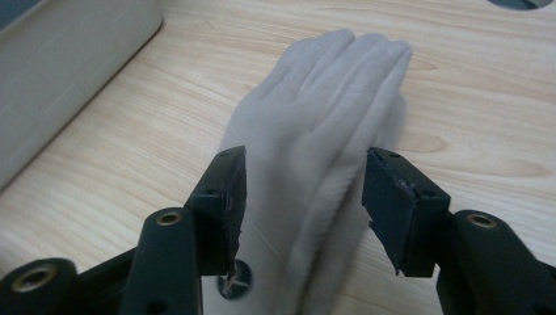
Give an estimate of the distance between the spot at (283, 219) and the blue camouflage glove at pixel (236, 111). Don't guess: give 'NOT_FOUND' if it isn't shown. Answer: NOT_FOUND
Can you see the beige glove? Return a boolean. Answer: True
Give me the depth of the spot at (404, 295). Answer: 13.3 cm.
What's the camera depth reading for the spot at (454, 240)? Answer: 6.5 cm.
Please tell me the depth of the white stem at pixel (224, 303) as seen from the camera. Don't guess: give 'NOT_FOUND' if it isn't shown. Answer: NOT_FOUND
